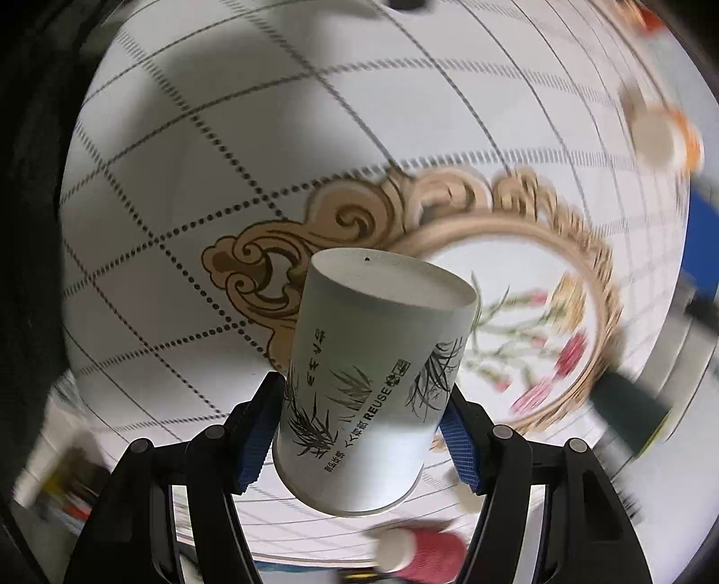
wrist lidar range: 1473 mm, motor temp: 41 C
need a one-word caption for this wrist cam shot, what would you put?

Grasping

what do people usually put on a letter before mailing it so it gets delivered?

a postage stamp and address

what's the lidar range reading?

1473 mm

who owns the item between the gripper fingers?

Can't tell who owns it from a photo.

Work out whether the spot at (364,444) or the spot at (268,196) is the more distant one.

The spot at (268,196)

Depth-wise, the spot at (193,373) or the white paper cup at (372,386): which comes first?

The white paper cup at (372,386)

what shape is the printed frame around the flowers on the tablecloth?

roughly oval

